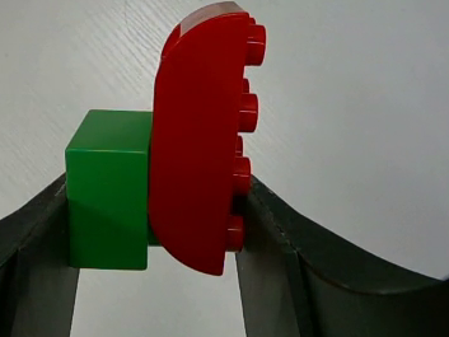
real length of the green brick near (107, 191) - 0.043 metres
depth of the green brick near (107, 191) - 0.120 metres
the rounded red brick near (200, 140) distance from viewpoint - 0.114 metres
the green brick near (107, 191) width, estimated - 0.020 metres
